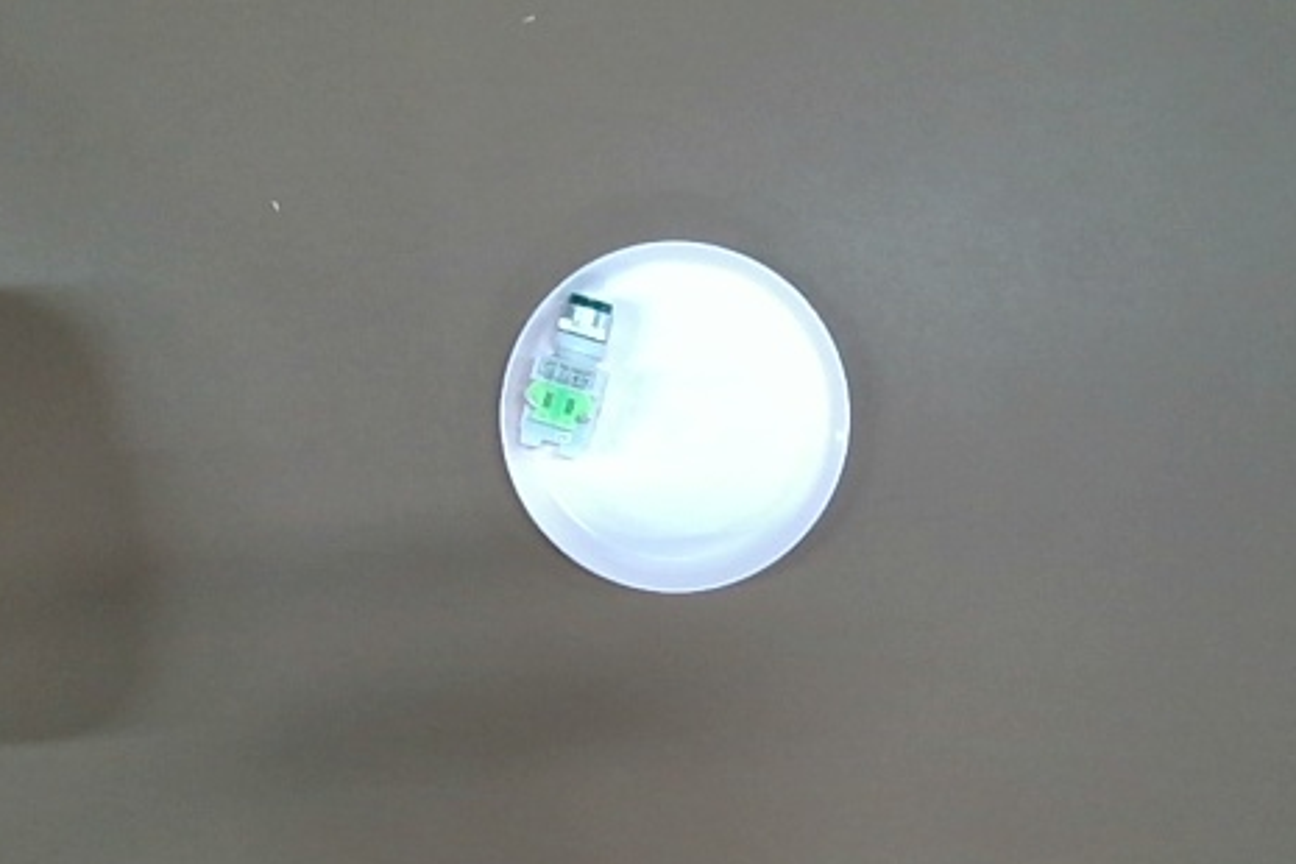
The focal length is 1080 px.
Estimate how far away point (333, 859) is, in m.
0.63
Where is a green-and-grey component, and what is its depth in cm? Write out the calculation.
Position in the image: (561, 405)
Edge pixels: (549, 445), (592, 298)
Size in the image = sqrt((592 - 549)^2 + (445 - 298)^2) = 153 px
True size: about 7.9 cm
Distance from the camera = focal length * true size / size in the image = 1080 * 7.9 / 153 = 55.8 cm
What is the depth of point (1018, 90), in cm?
55.6
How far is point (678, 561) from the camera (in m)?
0.59
